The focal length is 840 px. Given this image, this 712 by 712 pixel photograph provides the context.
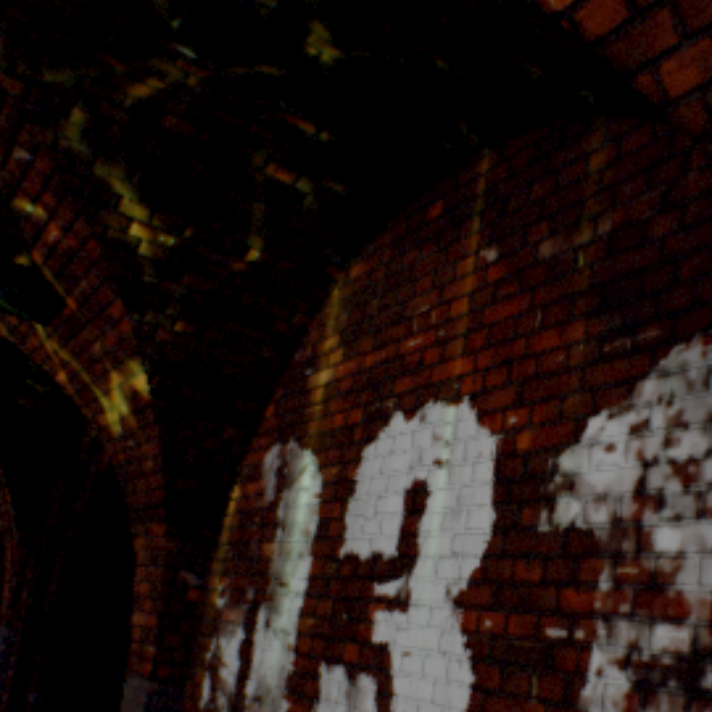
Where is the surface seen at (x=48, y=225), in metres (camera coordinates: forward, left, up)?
(4.67, 1.48, 0.60)

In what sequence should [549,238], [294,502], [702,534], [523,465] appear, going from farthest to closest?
[294,502], [549,238], [523,465], [702,534]

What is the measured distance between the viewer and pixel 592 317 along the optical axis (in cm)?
280

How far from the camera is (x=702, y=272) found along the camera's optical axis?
95.4 inches

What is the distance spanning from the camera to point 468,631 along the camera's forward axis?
113 inches

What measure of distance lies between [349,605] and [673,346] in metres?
1.93

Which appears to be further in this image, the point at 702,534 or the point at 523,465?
the point at 523,465

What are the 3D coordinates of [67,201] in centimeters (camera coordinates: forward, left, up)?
(434, 129, 67)

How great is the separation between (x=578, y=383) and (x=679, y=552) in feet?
2.47

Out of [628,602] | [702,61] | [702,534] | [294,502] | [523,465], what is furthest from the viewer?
[294,502]

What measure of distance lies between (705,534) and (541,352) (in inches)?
40.9

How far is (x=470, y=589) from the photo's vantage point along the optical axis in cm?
293

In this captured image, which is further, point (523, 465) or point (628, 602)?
point (523, 465)

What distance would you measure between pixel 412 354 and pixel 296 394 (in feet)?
3.92

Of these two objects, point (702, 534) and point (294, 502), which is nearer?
point (702, 534)

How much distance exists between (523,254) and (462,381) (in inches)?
21.6

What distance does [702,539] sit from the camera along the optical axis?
2114 millimetres

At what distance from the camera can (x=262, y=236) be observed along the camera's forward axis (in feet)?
14.8

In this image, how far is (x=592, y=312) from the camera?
281 cm

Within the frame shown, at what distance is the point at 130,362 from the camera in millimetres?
5002

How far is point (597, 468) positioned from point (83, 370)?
158 inches

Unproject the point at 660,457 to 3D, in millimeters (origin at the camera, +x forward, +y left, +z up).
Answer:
(2339, -894, -299)

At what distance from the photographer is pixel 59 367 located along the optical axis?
6.08m
